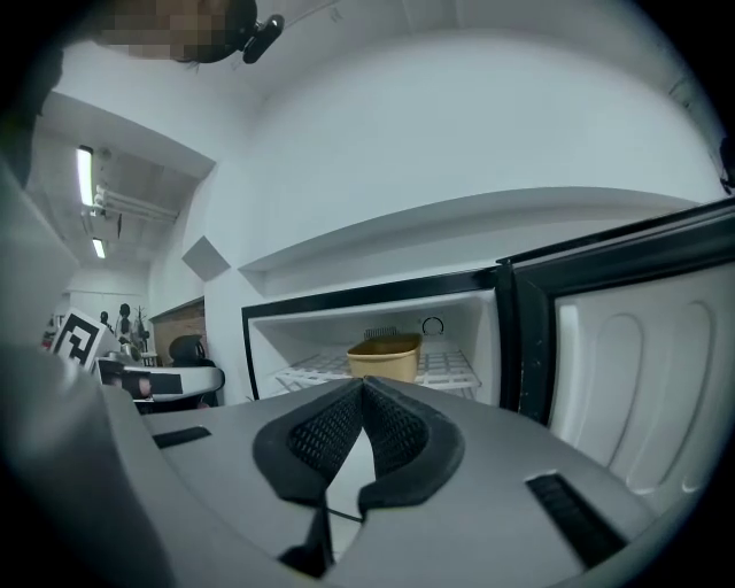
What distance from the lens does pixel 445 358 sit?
1.021 feet

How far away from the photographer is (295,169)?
2.126ft

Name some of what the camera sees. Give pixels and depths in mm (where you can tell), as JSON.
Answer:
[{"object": "wire shelf", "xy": [450, 369]}, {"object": "tan container", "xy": [385, 357], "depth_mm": 233}]

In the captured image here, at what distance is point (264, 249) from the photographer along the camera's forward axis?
2.223 ft

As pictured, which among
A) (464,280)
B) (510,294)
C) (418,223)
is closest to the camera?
(510,294)

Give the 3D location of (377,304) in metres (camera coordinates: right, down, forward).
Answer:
(0.013, 0.015, 0.203)

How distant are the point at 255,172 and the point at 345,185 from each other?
0.671 m

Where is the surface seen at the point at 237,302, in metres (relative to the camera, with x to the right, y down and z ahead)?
(-0.631, 0.053, 0.737)

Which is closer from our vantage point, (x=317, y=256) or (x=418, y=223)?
(x=418, y=223)

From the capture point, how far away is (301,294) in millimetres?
784

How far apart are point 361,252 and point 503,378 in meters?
0.623

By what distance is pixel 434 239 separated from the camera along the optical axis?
1.929ft

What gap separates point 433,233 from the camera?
0.589 metres

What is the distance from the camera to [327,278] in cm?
73.5

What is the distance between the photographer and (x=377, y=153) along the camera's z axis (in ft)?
1.671

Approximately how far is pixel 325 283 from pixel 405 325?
455 mm

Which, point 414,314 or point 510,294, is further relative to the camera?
point 414,314

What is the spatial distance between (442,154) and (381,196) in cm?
23.9
